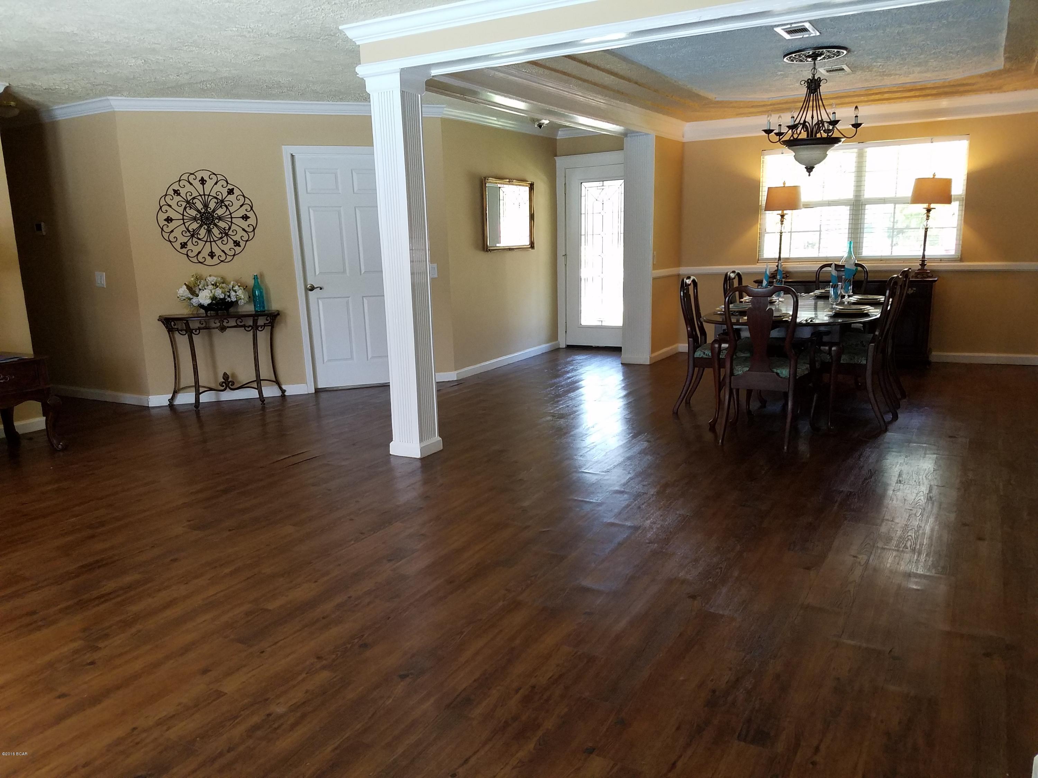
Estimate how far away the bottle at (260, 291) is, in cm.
653.5
